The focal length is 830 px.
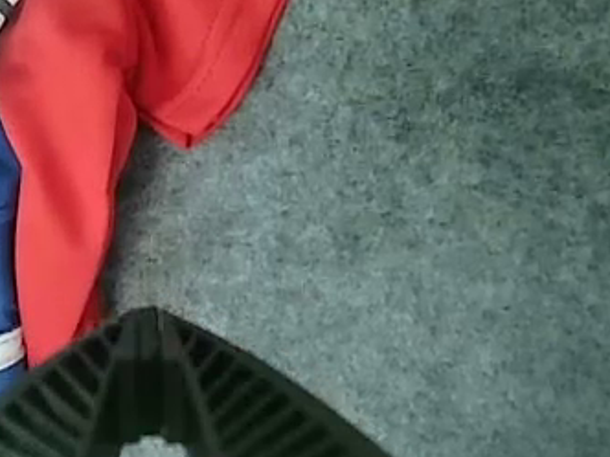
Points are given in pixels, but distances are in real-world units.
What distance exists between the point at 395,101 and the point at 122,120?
0.08 m

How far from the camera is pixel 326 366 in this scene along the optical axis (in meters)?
0.26

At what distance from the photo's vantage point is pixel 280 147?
25.4cm

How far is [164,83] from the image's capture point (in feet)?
0.79

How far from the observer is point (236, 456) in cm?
9.8

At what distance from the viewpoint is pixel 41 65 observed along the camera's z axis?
0.22m

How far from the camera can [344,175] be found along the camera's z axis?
10.03 inches

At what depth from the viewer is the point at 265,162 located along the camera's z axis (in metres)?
0.25

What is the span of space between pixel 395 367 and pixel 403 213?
1.84 inches

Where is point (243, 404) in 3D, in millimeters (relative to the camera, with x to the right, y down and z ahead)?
(-8, 23, 107)

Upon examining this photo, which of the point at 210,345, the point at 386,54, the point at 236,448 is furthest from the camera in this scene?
the point at 386,54

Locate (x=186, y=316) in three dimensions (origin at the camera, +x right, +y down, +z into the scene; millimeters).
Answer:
(-37, 28, 256)

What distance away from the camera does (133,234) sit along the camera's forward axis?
0.26 metres

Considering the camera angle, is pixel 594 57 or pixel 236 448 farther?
pixel 594 57

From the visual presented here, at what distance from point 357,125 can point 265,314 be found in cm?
6.4

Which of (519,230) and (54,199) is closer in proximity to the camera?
(54,199)

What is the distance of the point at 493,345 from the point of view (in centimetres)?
25.8

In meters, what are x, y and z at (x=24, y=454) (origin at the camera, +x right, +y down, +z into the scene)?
(-0.033, 0.026, 0.095)

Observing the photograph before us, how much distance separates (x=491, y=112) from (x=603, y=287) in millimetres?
61

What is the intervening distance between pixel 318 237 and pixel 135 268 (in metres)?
0.06

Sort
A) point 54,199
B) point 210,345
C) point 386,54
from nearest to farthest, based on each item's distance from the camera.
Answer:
point 210,345
point 54,199
point 386,54

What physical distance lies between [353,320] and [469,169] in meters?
0.06

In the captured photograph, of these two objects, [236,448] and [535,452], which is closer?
[236,448]
